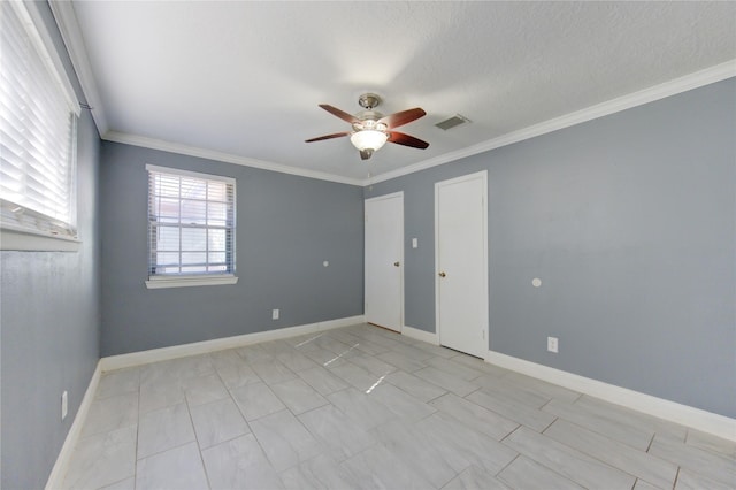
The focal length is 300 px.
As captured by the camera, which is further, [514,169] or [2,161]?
[514,169]

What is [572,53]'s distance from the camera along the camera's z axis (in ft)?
6.20

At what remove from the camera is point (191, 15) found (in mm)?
1609

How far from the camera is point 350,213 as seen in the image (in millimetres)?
4980

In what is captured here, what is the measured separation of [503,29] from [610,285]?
7.12 feet

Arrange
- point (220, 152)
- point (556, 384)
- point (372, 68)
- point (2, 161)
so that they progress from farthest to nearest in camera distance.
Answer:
point (220, 152) > point (556, 384) > point (372, 68) > point (2, 161)

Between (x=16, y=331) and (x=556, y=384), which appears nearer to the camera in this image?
(x=16, y=331)

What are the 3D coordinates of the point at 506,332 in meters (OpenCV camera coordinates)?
(1.48, 0.94, 3.17)

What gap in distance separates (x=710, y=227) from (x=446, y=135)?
2158 millimetres

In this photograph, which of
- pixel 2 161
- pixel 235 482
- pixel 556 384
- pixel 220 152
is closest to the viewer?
pixel 2 161

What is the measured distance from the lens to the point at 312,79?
7.07 feet

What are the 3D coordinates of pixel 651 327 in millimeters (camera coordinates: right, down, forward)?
(2186, 634, 2289)

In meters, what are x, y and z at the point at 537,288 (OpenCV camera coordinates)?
(1.68, 0.43, 2.95)

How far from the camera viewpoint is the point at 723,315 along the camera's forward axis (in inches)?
79.1

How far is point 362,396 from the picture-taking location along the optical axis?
2.53 metres

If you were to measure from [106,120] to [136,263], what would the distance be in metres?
1.43

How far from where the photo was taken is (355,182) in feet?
16.5

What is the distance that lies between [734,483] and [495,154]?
115 inches

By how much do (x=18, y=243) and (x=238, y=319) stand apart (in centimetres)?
288

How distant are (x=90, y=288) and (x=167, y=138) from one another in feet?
5.59

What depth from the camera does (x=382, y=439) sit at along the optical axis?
1944mm

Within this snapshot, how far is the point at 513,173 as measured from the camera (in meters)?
3.15
